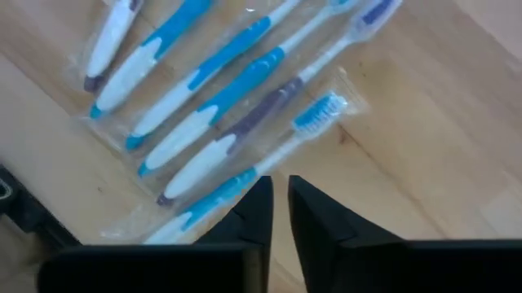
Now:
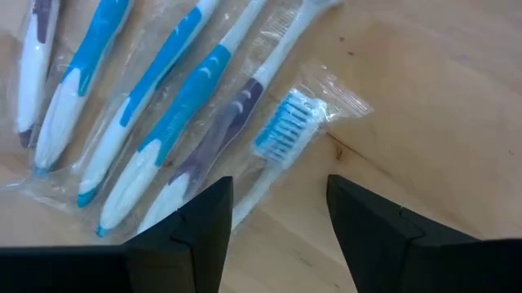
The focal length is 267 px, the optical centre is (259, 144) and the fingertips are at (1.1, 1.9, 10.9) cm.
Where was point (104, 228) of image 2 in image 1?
[149, 168]
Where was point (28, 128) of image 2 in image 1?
[99, 74]
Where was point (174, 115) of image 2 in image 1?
[235, 88]
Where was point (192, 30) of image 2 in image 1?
[262, 32]
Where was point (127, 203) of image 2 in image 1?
[176, 150]
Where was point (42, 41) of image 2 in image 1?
[133, 9]
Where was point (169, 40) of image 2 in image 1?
[242, 34]
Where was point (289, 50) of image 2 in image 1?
[327, 63]
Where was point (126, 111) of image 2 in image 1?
[195, 79]
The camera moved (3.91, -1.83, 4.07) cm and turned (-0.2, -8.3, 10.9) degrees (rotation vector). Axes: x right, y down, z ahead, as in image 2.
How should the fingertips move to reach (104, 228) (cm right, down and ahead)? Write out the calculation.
Same point in image 1: (149, 168)
Lens distortion: small
With the camera's turn undone = (149, 168) rotated by (0.2, 8.3, -10.9) degrees = (198, 182)
Disparity in x = 198 - 104 = 94 px
Pixels from centre = 198 - 259 = -61 px
Depth = (focal length × move right - pixels from centre × move ahead) / disparity = (267 × 3.91 - (-61) × 4.07) / 94 = (1043.97 - (-248.27)) / 94 = 1292.24 / 94 = 13.7 cm
Right of the camera = (x - centre x) × depth / focal length = (104 - 259) × 13.7 / 267 = -8.0 cm
Down from the camera = (y - centre y) × depth / focal length = (228 - 144) × 13.7 / 267 = 4.3 cm
Offset = (right, down, depth) - fingertips = (-8.0, 4.3, 13.7) - (1.1, 1.9, 10.9) = (-9.1, 2.4, 2.8) cm
If I closed now, would that point be between the fingertips? no
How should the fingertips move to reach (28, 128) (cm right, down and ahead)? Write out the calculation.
Same point in image 1: (99, 74)
Lens distortion: small
With the camera's turn undone = (99, 74) rotated by (0.2, 8.3, -10.9) degrees = (138, 104)
Disparity in x = 138 - 28 = 110 px
Pixels from centre = 138 - 259 = -121 px
Depth = (focal length × move right - pixels from centre × move ahead) / disparity = (267 × 3.91 - (-121) × 4.07) / 110 = (1043.97 - (-492.47)) / 110 = 1536.44 / 110 = 14.0 cm
Right of the camera ≈ -12.3 cm
Down from the camera ≈ -0.8 cm
Offset = (right, down, depth) - fingertips = (-12.3, -0.8, 14.0) - (1.1, 1.9, 10.9) = (-13.4, -2.7, 3.1) cm
If I closed now, would that point be between the fingertips? no
